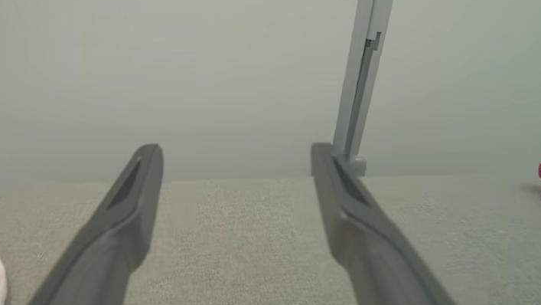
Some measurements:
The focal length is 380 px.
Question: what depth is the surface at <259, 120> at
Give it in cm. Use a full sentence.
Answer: In this image, the depth of the surface at <259, 120> is roughly 69 cm.

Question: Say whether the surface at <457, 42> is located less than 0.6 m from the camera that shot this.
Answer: No.

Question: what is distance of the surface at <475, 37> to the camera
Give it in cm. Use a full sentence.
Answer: In camera coordinates, the surface at <475, 37> has a depth of 72 cm.

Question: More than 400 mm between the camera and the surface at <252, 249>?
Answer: No.

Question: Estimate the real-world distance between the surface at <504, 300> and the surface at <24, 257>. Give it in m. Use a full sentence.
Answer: Measured point to point, the surface at <504, 300> and the surface at <24, 257> are 0.38 m apart.

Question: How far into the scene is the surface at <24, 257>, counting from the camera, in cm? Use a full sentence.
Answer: Along the camera's viewing axis, the surface at <24, 257> is 29 cm out.

